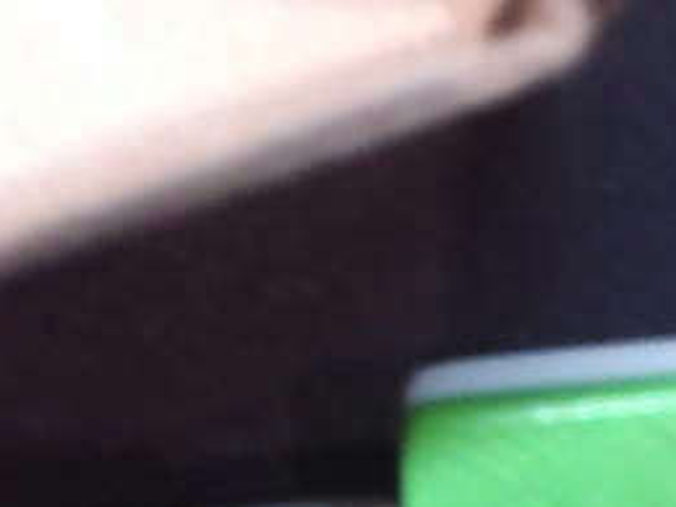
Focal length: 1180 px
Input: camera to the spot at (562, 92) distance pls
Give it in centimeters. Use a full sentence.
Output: The distance between the lens and the spot at (562, 92) is 10.4cm.
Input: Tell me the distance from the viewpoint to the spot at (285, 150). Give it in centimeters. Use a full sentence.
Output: The distance between the lens and the spot at (285, 150) is 10.6cm.
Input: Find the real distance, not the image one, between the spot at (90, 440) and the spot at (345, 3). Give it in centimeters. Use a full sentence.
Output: Taking depth into account, the spot at (90, 440) and the spot at (345, 3) are 4.5cm apart.
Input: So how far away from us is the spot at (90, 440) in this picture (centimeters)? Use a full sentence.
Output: The camera sees the spot at (90, 440) at a depth of 11.1cm.
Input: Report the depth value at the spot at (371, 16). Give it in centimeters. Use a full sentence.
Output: From where the picture was taken, the spot at (371, 16) is about 10.3cm away.
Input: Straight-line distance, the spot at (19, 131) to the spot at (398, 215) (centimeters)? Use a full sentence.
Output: The distance from the spot at (19, 131) to the spot at (398, 215) is 3.2cm.
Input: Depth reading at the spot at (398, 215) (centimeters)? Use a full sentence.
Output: From the lens, the spot at (398, 215) is about 10.7cm away.
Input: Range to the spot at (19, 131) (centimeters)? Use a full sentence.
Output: Relative to the camera, the spot at (19, 131) sits at a depth of 10.6cm.
